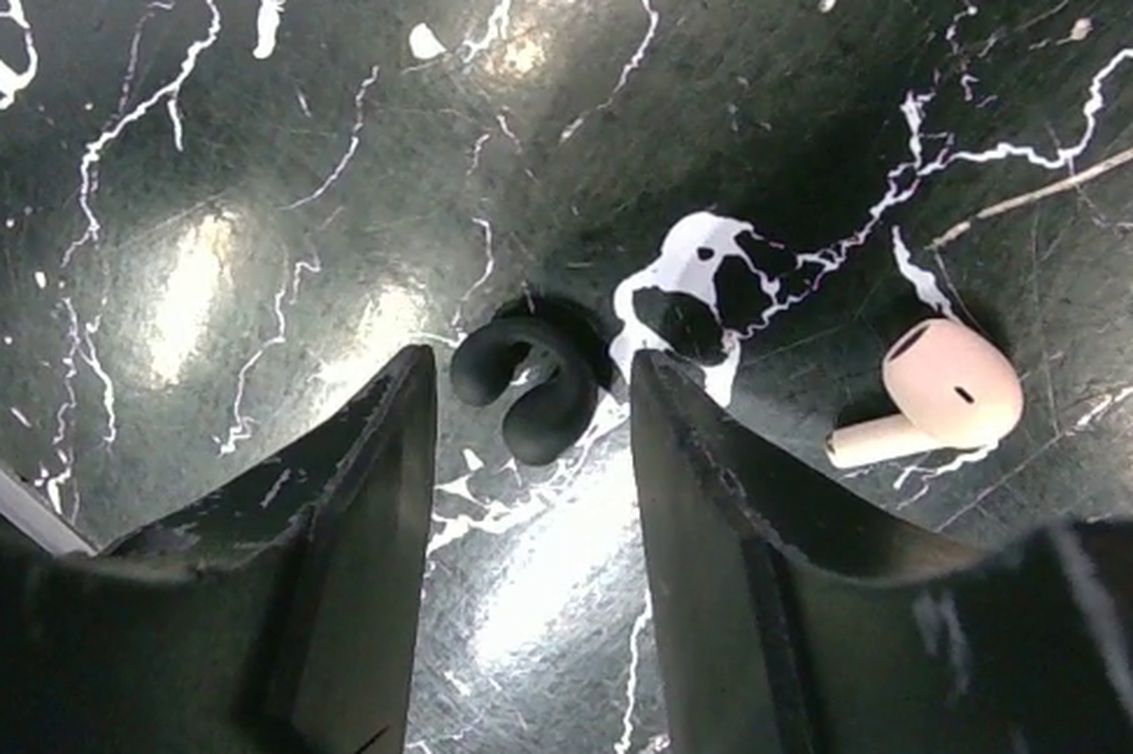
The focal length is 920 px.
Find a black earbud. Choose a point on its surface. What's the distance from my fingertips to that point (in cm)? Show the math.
Where the fingertips would meet: pixel (526, 364), depth ≈ 14.9 cm
Black earbud: pixel (552, 415), depth ≈ 15.6 cm
Ahead = object depth - fingertip depth = 15.6 - 14.9 = 0.7 cm
Right of the fingertips ≈ 0.4 cm
Down from the fingertips ≈ 1.0 cm
Straight-line distance = sqrt(ahead^2 + right^2 + down^2) = sqrt(0.7^2 + 0.4^2 + 1.0^2) = 1.3 cm
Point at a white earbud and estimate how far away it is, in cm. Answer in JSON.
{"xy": [955, 387], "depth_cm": 12.2}
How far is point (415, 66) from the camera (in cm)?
15.2
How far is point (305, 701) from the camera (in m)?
0.067
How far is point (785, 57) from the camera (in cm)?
12.6
